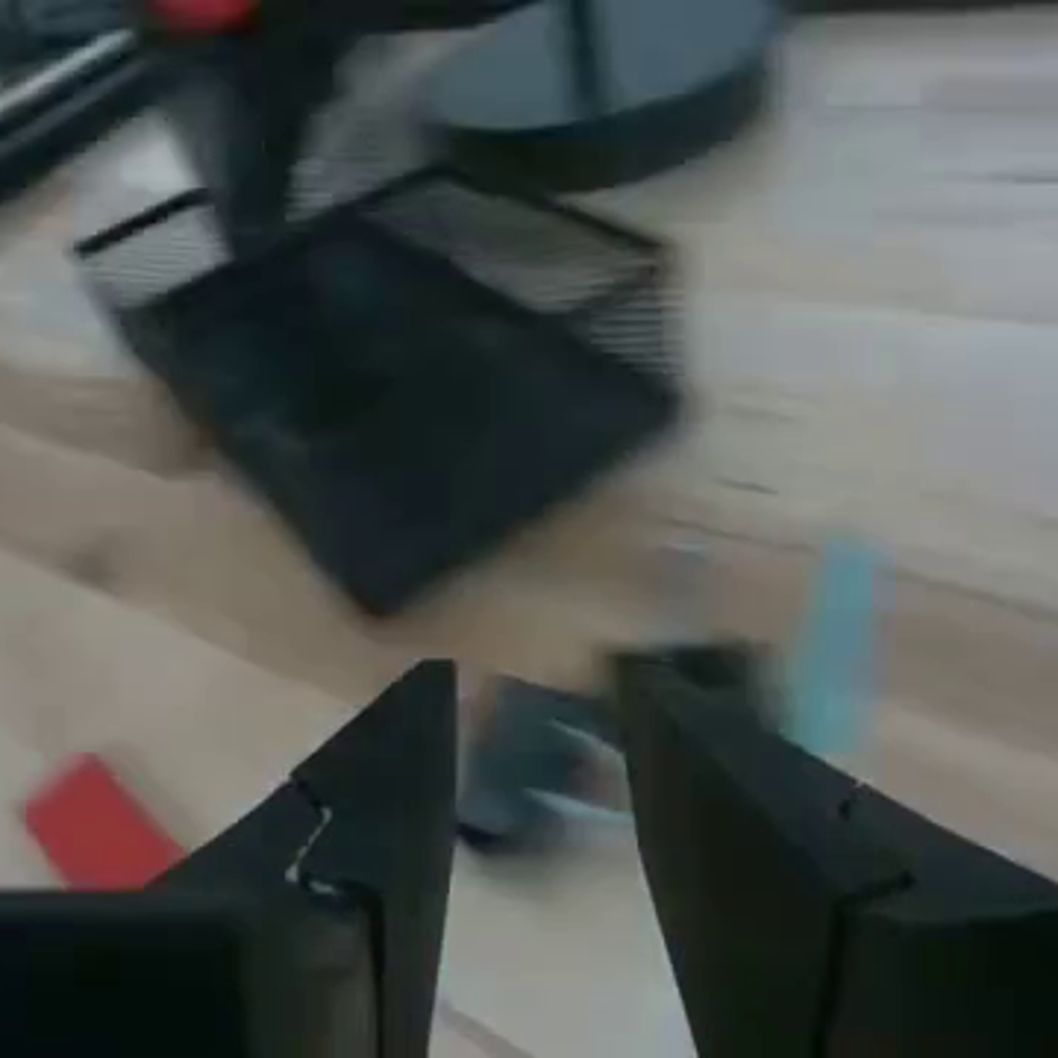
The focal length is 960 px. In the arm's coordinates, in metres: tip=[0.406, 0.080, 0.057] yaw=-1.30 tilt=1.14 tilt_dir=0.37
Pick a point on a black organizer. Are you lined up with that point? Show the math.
Black organizer: at (424, 383)
Spot straight below the gripper: (612, 948)
Offset right in the picture ≈ -0.037 m
Offset up in the picture ≈ 0.172 m
Picture right, in the arm's axes = (cos(yaw), sin(yaw)) = (cos(-1.30), sin(-1.30)) = (0.267, -0.964)
Picture up, in the arm's axes = (-sin(yaw), cos(yaw)) = (0.964, 0.267)
Move = offset right × picture right + offset up × picture up = -0.037 × (0.267, -0.964) + 0.172 × (0.964, 0.267) = (0.156, 0.082) m
New position = tip + move = (0.406, 0.080) + (0.156, 0.082) = (0.562, 0.162) m
Length of the move = √(0.156² + 0.082²) = 0.176 m
Lined up (within 0.02 m)? 0.176 ≥ 0.02, so no
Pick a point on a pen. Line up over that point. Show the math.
Pen: at (839, 636)
Spot straight below the gripper: (612, 948)
Offset right in the picture ≈ 0.054 m
Offset up in the picture ≈ 0.060 m
Picture right, in the arm's axes = (cos(yaw), sin(yaw)) = (cos(-1.30), sin(-1.30)) = (0.267, -0.964)
Picture up, in the arm's axes = (-sin(yaw), cos(yaw)) = (0.964, 0.267)
Move = offset right × picture right + offset up × picture up = 0.054 × (0.267, -0.964) + 0.060 × (0.964, 0.267) = (0.072, -0.036) m
New position = tip + move = (0.406, 0.080) + (0.072, -0.036) = (0.478, 0.044) m
Length of the move = √(0.072² + (-0.036)²) = 0.080 m
Lined up before moving (within 0.02 m)? 0.080 ≥ 0.02, so no
